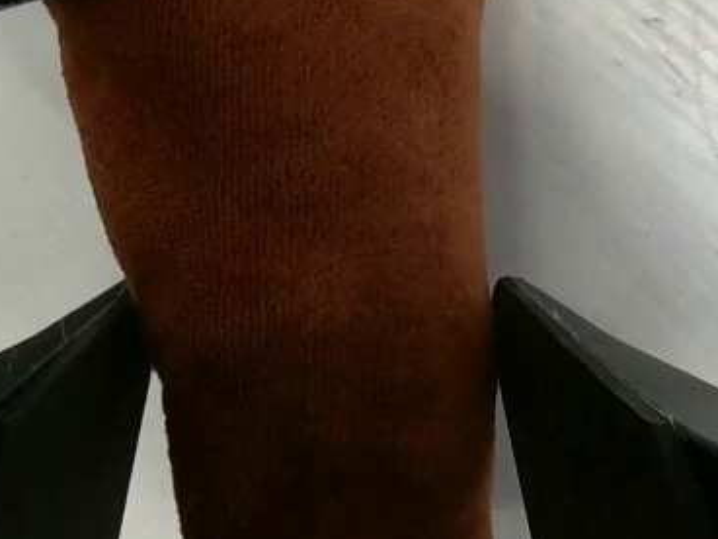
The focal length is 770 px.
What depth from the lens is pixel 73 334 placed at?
109mm

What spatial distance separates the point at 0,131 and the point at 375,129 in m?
0.12

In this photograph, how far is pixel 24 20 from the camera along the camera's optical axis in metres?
0.18

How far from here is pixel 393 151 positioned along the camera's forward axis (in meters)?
0.12

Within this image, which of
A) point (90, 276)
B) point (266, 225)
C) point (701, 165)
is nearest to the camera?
point (266, 225)

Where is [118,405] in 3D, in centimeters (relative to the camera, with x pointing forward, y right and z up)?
(12.3, -3.8, -2.1)

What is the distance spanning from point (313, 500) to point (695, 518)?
6.8 cm

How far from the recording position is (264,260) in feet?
0.39

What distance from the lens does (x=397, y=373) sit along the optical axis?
0.407ft

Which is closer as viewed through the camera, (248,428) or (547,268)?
(248,428)

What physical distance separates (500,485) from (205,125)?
4.36 inches

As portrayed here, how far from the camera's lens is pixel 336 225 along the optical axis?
120 mm

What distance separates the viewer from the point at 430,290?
0.12m

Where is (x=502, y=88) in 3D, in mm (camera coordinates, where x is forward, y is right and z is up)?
(159, 30, 38)

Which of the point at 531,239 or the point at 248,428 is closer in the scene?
the point at 248,428

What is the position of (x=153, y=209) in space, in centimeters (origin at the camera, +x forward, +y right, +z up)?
(12.0, -3.3, 0.9)

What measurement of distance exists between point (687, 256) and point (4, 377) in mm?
128

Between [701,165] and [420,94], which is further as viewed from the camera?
[701,165]

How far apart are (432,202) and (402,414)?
3.4 centimetres

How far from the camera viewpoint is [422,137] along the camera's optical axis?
123mm

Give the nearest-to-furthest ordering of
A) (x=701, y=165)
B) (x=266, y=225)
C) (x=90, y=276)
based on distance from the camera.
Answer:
(x=266, y=225), (x=701, y=165), (x=90, y=276)

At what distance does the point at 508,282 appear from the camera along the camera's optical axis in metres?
0.15

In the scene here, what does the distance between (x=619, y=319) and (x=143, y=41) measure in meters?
0.11
